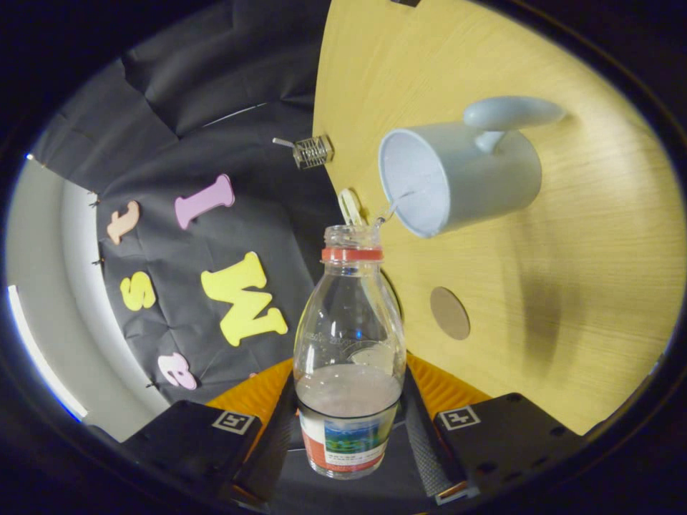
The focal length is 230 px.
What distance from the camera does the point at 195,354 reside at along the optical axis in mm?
799

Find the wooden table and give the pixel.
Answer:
(582,286)

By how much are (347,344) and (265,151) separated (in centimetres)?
93.1

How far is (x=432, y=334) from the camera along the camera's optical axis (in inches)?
16.65

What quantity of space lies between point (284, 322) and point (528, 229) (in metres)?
0.813

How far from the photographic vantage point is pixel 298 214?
798mm

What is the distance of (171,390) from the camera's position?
77.9cm

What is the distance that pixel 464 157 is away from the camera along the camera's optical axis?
3.28 inches

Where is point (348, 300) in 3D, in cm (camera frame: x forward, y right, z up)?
(10.1, 0.2, -2.1)

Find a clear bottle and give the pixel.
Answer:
(349, 343)

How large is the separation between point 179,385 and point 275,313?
772mm

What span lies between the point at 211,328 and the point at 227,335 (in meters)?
0.080

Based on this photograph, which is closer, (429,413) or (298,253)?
(429,413)

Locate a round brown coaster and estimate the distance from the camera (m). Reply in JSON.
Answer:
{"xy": [450, 312], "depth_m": 0.333}

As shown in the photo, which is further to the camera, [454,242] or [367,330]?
[454,242]

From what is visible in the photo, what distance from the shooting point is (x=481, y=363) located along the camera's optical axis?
29.1 cm

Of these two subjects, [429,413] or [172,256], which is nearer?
[429,413]

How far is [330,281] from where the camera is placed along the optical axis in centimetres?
10.8

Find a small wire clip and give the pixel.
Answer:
(313, 151)

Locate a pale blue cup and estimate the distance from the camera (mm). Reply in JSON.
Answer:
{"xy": [464, 175], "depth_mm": 86}

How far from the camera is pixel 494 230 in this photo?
18.4cm

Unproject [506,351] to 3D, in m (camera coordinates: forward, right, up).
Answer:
(0.218, 0.204, -0.133)
